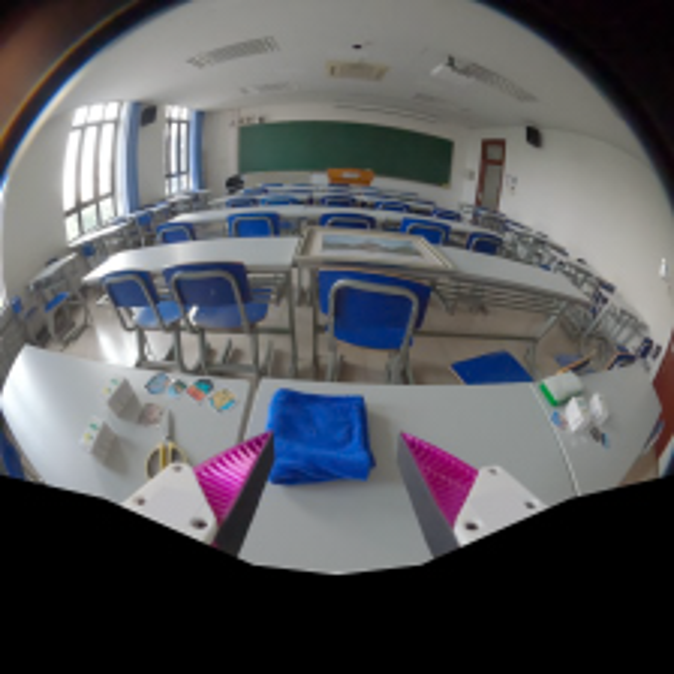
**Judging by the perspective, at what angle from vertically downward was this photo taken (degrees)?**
53

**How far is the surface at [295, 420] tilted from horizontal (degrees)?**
15

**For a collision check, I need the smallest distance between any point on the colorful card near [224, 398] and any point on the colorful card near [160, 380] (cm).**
11

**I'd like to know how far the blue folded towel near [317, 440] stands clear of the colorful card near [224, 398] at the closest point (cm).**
9

